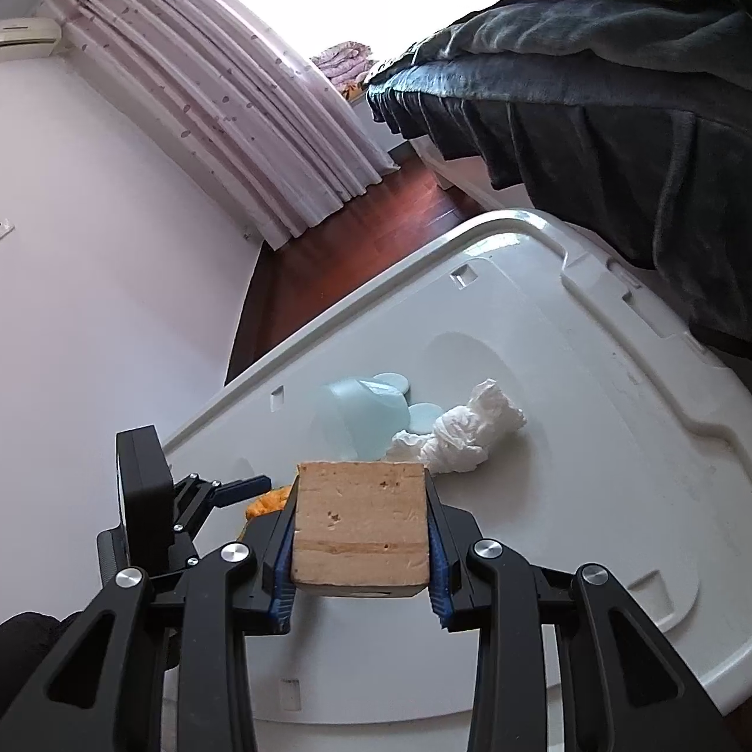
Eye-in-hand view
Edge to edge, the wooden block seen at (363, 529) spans 0.032 m.
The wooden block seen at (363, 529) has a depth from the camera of 0.082 m.
